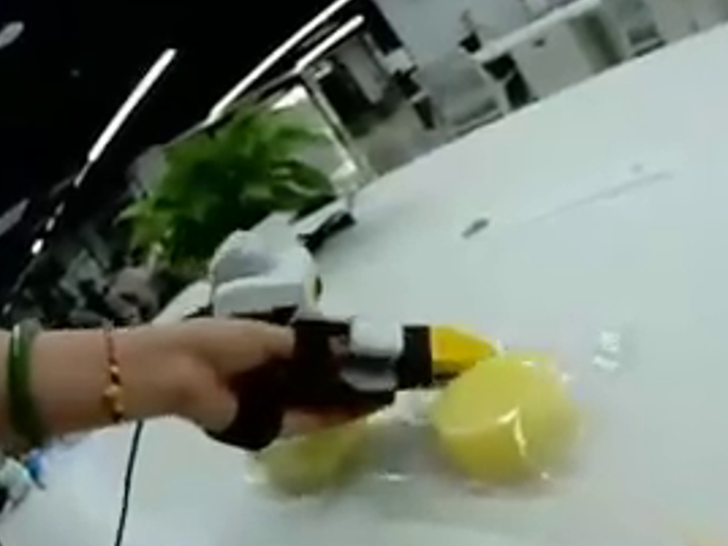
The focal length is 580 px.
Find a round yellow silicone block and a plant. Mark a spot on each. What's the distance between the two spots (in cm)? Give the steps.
Round yellow silicone block: pixel (506, 414), depth: about 29.3 cm
Plant: pixel (234, 175), depth: about 87.5 cm
Offset in the image plane: about 45.3 cm
Depth offset = 87.5 - 29.3 = 58.2 cm
Total distance = sqrt(offset in the image plane^2 + depth offset^2) = sqrt(45.3^2 + 58.2^2) = 73.8 cm
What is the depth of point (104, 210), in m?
5.11
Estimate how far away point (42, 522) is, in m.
0.78
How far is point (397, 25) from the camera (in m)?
5.17
